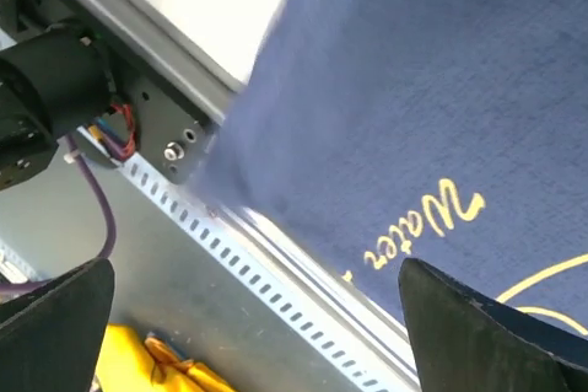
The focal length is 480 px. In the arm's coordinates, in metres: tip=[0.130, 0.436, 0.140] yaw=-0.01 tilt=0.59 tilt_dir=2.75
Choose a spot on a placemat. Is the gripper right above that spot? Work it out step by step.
Placemat: pixel (490, 58)
Where the gripper would land: (394, 105)
Gap right in the image ≈ 0.036 m
Gap up in the image ≈ 0.033 m
Image right, in the arm's axes = (cos(yaw), sin(yaw)) = (cos(-0.01), sin(-0.01)) = (1.000, -0.010)
Image up, in the arm's axes = (-sin(yaw), cos(yaw)) = (0.010, 1.000)
Move = gap right × image right + gap up × image up = 0.036 × (1.000, -0.010) + 0.033 × (0.010, 1.000) = (0.036, 0.033) m
Target = tip + move = (0.130, 0.436) + (0.036, 0.033) = (0.166, 0.469) m
Length of the move = √(0.036² + 0.033²) = 0.049 m
Lined up (within 0.02 m)? 0.049 ≥ 0.02, so no
